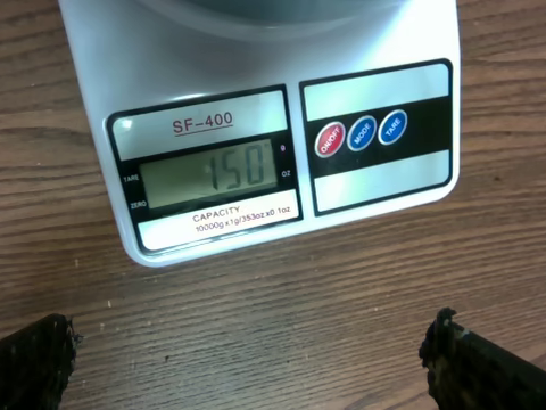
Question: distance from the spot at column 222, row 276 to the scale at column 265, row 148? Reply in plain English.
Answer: approx 0.063 metres

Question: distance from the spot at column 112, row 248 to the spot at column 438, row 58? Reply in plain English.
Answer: approx 0.161 metres

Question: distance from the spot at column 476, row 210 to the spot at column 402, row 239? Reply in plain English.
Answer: approx 0.045 metres

